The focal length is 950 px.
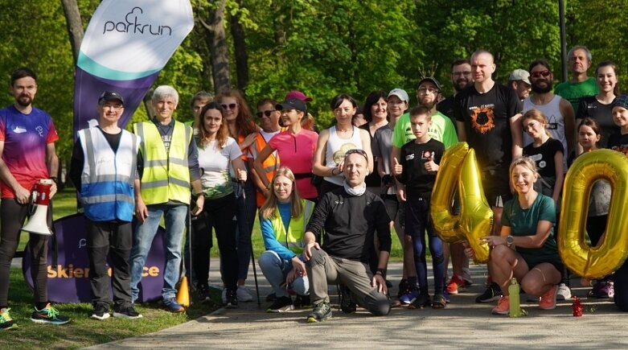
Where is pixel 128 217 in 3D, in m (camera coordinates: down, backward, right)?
(0.38, -8.44, -1.65)

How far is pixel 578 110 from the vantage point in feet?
30.1

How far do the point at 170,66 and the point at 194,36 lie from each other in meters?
4.26

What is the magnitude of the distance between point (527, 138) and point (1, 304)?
4.94 meters

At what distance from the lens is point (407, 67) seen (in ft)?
116

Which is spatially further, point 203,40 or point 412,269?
point 203,40

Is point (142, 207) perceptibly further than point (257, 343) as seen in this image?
Yes

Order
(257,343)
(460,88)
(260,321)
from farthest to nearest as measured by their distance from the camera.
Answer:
(460,88), (260,321), (257,343)

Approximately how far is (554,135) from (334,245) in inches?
94.2

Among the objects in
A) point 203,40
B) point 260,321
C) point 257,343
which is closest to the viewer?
point 257,343

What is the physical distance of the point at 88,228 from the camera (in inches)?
332

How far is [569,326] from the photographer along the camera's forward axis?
24.6 ft

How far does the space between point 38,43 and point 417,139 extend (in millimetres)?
36767

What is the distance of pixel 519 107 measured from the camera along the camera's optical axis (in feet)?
29.3

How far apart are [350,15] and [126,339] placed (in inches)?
1041

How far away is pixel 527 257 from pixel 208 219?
10.4ft

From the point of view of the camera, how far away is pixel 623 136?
28.1ft

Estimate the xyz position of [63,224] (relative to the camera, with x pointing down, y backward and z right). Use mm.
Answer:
(480, -9172, -2409)

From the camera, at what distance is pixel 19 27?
41.5m

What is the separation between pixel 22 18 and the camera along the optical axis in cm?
4000

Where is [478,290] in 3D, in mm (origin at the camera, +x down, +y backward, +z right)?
(1195, -9828, 1701)

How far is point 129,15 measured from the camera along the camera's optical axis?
948 cm

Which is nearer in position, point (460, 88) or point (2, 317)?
point (2, 317)
